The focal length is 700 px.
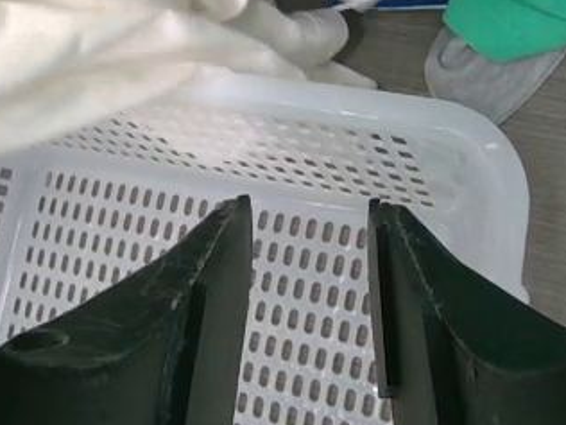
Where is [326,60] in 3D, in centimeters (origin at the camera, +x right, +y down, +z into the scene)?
(2.3, -7.9, 35.5)

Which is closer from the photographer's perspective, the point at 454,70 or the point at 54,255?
the point at 454,70

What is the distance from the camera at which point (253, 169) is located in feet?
1.19

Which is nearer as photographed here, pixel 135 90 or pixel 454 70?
pixel 135 90

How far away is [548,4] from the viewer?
30.5cm

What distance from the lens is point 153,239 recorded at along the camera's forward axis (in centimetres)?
41.1

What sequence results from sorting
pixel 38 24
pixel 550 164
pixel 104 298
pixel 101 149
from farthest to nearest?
pixel 101 149 > pixel 550 164 > pixel 38 24 > pixel 104 298

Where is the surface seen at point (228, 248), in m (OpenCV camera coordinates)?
(-0.009, 0.006, 0.124)

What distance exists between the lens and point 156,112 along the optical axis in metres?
0.32

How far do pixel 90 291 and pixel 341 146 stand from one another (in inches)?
7.86

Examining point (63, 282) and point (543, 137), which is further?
point (63, 282)

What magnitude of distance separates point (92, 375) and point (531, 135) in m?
0.32

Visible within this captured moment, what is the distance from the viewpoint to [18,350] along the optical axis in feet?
0.24

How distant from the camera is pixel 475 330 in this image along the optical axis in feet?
0.26

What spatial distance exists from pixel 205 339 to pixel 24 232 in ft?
1.24

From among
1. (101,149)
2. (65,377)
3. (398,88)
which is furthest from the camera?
(101,149)

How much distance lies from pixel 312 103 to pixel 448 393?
21.0cm

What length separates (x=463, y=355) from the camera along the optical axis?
0.07 m

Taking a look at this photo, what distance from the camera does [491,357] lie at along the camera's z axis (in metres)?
0.07

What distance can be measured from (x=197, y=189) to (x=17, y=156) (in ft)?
0.41

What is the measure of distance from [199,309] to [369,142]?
198mm

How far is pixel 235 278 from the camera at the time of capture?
0.440 feet

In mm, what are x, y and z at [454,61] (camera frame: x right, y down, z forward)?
(88, -78, 352)
